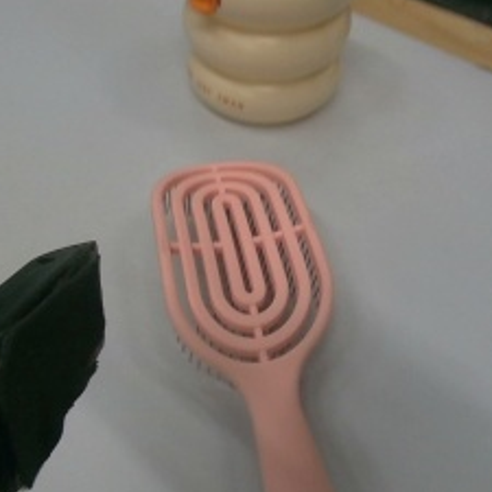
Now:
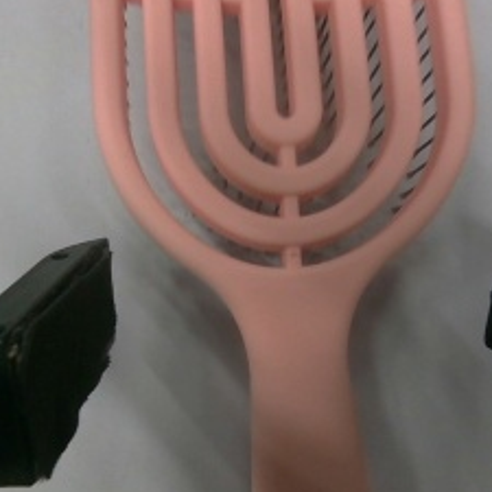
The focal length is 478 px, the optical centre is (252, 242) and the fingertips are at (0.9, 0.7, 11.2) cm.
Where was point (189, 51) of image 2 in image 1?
[202, 270]
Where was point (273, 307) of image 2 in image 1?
[258, 382]
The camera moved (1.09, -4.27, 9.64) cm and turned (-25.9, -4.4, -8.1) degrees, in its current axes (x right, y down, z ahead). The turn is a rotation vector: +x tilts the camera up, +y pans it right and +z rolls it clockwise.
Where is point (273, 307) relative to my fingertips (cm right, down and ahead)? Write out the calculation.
Same point in image 1: (258, 382)
Lens distortion: small
With the camera's turn undone = (258, 382) rotated by (25.9, 4.4, 8.1) degrees = (291, 164)
Disparity in y = 164 - 307 = -143 px
Pixels from centre = 164 - 242 = -78 px
Depth = (focal length * move down - pixels from centre * move ahead) / disparity = (478 * (-4.27) - (-78) * 9.64) / (-143) = (-2041.06 - (-751.92)) / (-143) = -1289.14 / (-143) = 9.0 cm
Right of the camera = (x - centre x) * depth / focal length = (273 - 252) * 9.0 / 478 = 0.4 cm
Down from the camera = (y - centre y) * depth / focal length = (307 - 242) * 9.0 / 478 = 1.2 cm
From the fingertips = (right, down, depth) - fingertips = (0.4, 1.2, 9.0) - (0.9, 0.7, 11.2) = (-0.5, 0.5, -2.2) cm
Is that point where the fingertips would close? yes
